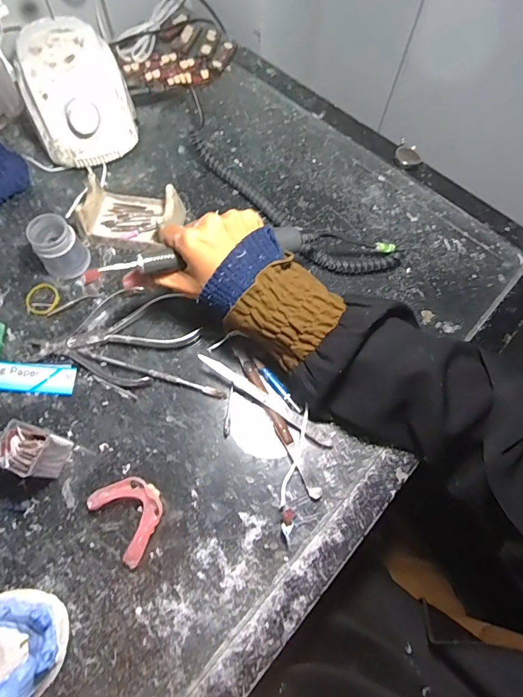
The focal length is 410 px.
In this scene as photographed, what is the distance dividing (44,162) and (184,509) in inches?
16.20

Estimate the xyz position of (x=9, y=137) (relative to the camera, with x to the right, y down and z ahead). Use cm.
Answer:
(-29.7, -24.9, 48.6)

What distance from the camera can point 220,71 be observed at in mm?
534

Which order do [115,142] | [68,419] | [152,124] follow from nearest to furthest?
1. [68,419]
2. [115,142]
3. [152,124]

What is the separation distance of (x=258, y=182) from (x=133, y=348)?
0.240 metres

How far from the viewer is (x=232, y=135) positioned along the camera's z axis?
1.643 ft

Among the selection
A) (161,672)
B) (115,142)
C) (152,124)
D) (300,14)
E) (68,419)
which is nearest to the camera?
(161,672)

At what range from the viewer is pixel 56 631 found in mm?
296

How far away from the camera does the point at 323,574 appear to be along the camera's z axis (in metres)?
0.330

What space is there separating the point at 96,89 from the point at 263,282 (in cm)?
29.8

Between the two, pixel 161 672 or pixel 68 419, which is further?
pixel 68 419

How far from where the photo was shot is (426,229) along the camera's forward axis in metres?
0.460

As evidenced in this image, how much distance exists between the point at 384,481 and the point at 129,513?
21.8 cm

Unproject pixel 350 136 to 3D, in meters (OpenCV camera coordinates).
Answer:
(0.111, -0.264, 0.511)

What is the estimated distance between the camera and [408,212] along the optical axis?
1.537 feet

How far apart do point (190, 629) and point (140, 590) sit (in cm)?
4.7

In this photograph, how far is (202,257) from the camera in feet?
1.040

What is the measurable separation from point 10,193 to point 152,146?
0.542 feet

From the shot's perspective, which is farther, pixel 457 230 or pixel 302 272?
pixel 457 230

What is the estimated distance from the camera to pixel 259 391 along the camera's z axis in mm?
369

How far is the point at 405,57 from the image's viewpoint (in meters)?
0.626

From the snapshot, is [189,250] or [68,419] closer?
[189,250]

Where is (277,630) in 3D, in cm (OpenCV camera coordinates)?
(1.2, 21.5, 31.4)
